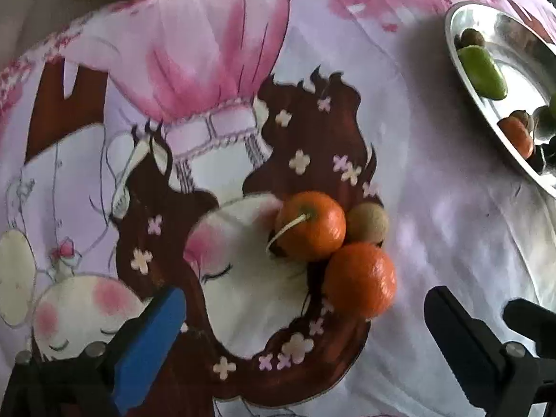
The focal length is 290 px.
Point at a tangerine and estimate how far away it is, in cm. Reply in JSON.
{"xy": [360, 274], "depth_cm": 13.8}
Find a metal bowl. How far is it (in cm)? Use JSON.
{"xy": [534, 73], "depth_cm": 24.6}
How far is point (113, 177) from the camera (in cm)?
15.5
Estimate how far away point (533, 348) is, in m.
0.165
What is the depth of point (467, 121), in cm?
20.2
